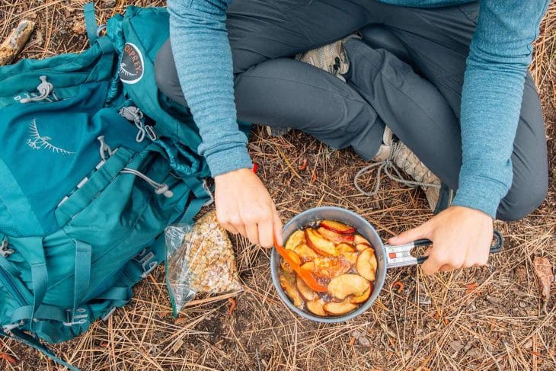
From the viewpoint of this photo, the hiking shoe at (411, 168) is 100.0 centimeters away.
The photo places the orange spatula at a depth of 85.7 centimeters.
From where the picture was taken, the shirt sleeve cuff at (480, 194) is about 76.5 centimeters away.
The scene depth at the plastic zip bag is 103.6 centimeters.
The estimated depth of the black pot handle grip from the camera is 82.8 centimeters.
